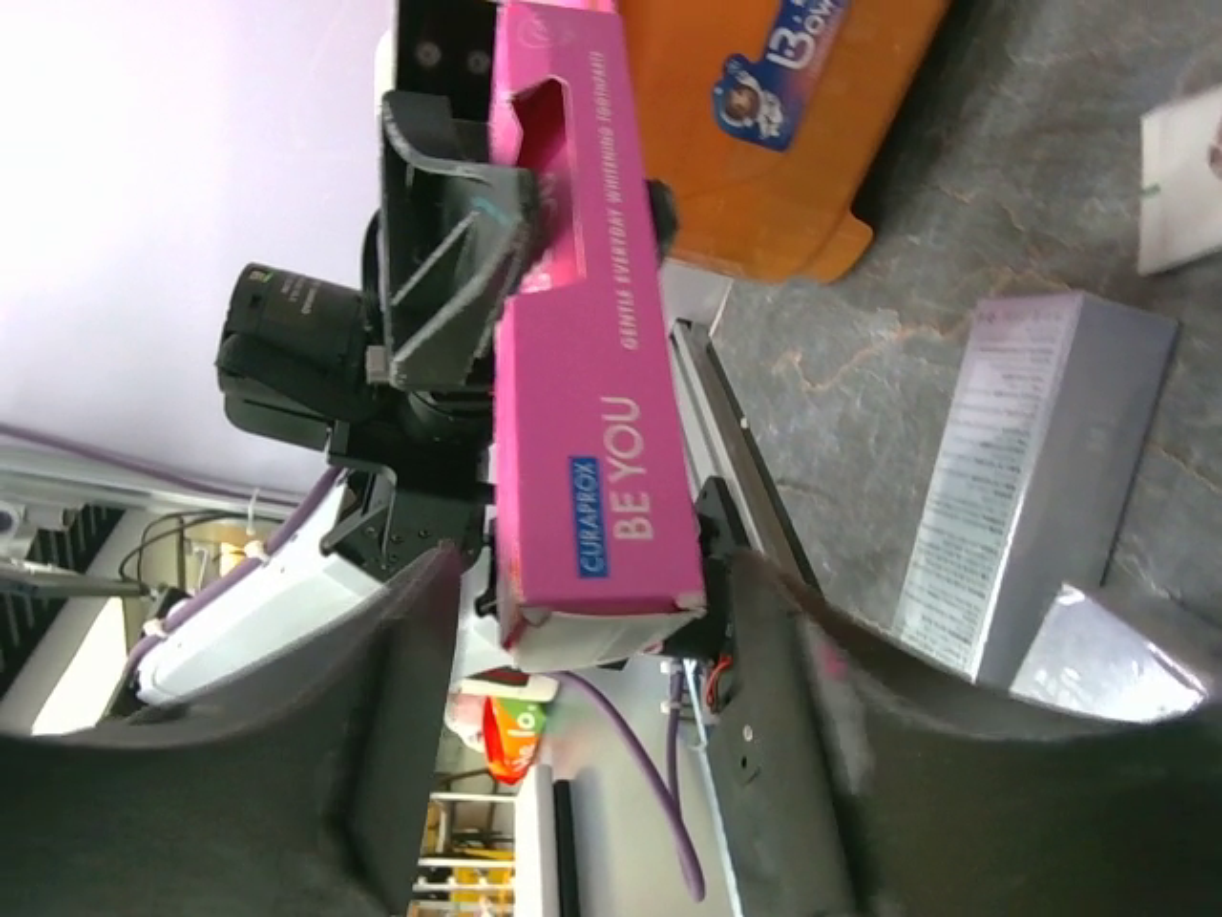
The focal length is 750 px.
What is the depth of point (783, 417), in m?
0.454
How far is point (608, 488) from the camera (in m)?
0.129
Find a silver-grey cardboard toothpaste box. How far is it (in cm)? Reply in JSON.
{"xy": [1062, 371], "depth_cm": 21.3}
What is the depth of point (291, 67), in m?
0.545
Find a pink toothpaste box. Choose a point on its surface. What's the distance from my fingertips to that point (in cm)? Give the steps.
Where the fingertips would meet: at (597, 564), depth ≈ 14.9 cm
Pink toothpaste box: at (596, 516), depth ≈ 12.7 cm
Forward = object depth - fingertip depth = 12.7 - 14.9 = -2.2 cm
Right of the fingertips ≈ 0.0 cm
Down from the fingertips ≈ -1.1 cm
Straight-line distance = sqrt(forward^2 + right^2 + down^2) = sqrt((-2.2)^2 + 0.0^2 + (-1.1)^2) = 2.5 cm
